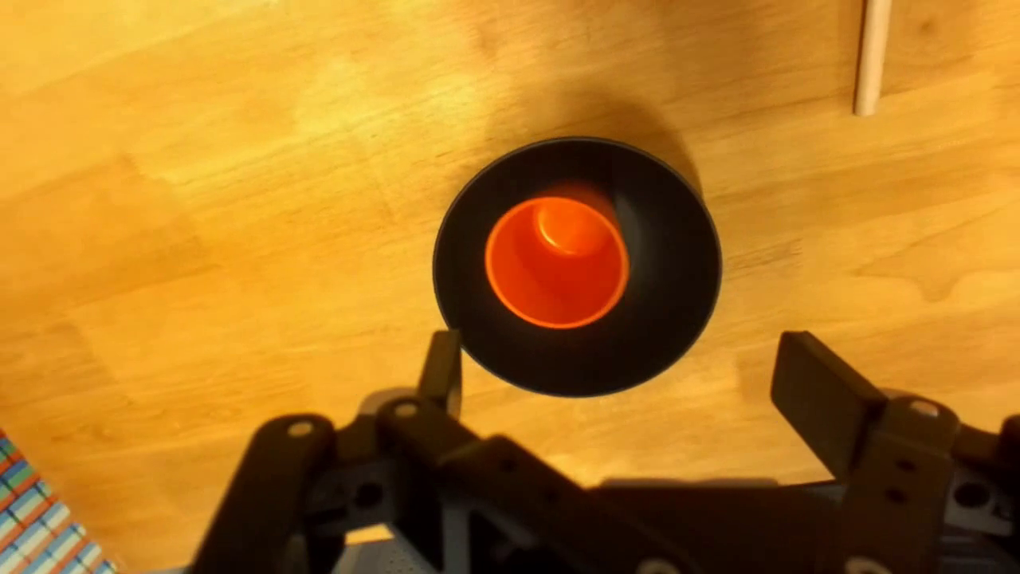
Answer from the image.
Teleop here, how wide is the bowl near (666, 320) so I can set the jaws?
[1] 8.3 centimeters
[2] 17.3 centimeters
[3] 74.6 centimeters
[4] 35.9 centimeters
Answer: [2]
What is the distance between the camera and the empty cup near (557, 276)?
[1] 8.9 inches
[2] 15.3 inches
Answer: [2]
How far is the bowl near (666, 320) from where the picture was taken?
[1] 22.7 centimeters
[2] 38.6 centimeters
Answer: [2]
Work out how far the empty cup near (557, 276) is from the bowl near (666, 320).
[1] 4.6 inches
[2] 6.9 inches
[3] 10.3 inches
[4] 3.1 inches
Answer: [4]
